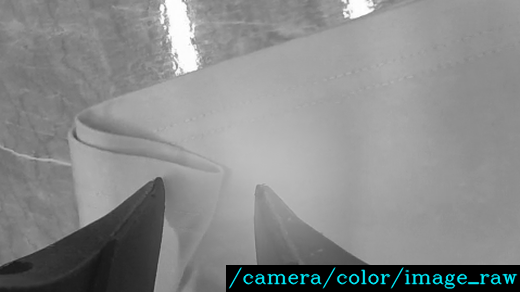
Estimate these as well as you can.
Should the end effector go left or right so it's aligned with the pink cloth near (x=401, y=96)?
Right, no doubt.
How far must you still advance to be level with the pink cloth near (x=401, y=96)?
23 mm ahead.
